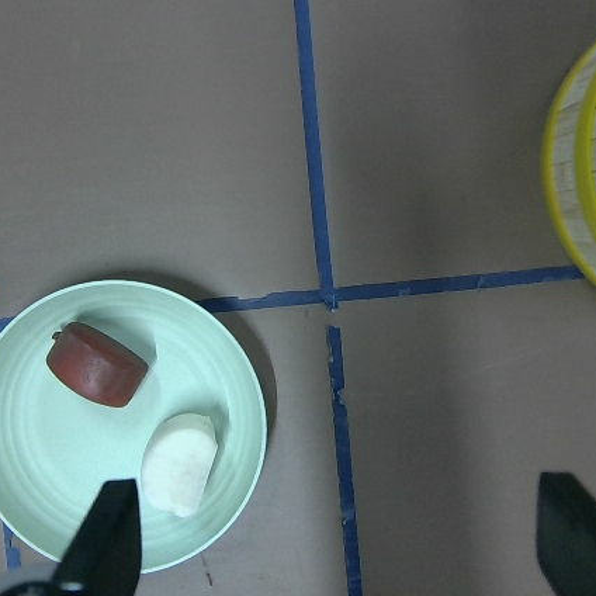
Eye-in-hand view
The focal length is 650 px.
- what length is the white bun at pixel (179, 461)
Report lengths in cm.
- About 6.4cm.
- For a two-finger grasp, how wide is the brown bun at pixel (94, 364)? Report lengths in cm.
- Looks like 3.9cm.
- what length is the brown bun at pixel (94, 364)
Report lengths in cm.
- 6.2cm or so.
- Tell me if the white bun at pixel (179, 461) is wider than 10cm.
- No.
